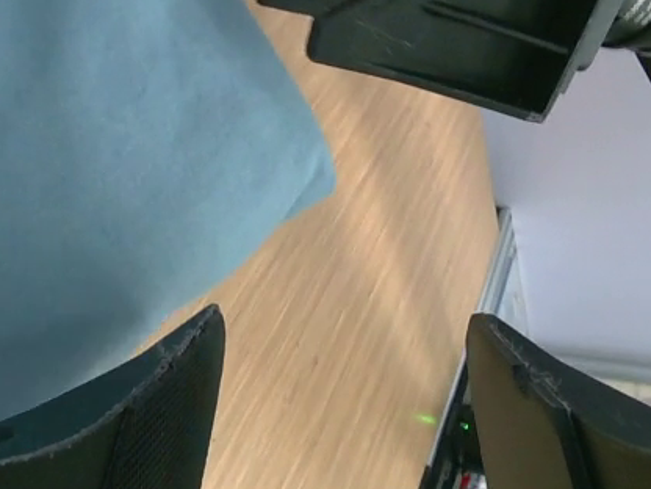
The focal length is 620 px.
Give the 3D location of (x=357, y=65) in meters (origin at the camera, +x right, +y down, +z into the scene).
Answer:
(0.010, -0.053, 0.181)

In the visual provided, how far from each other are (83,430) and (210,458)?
0.744 ft

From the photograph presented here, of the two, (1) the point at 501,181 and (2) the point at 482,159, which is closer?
(2) the point at 482,159

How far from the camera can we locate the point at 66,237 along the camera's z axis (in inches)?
8.31

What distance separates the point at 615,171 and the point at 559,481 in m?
0.684

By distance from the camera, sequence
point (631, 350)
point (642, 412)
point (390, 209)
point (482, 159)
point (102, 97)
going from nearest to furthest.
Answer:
point (642, 412) → point (102, 97) → point (390, 209) → point (482, 159) → point (631, 350)

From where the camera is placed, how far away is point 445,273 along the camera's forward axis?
0.585 m

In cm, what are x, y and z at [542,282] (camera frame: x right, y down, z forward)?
(31.0, 5.5, 86.2)

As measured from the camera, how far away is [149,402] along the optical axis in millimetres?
93

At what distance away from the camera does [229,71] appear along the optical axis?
11.08 inches

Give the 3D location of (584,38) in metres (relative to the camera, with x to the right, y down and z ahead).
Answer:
(0.080, -0.064, 0.185)

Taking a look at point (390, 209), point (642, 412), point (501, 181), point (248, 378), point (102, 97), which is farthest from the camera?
point (501, 181)

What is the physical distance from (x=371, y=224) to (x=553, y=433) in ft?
1.137

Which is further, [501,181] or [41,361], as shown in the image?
[501,181]

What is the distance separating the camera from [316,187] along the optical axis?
0.354 metres

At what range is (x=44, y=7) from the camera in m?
0.199

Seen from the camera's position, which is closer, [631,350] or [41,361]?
[41,361]

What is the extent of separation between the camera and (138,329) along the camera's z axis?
24.2 cm

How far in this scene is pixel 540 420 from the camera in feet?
0.296

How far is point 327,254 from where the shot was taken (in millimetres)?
376

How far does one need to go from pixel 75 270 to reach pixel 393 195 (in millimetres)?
284

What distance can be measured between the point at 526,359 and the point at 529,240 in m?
0.750
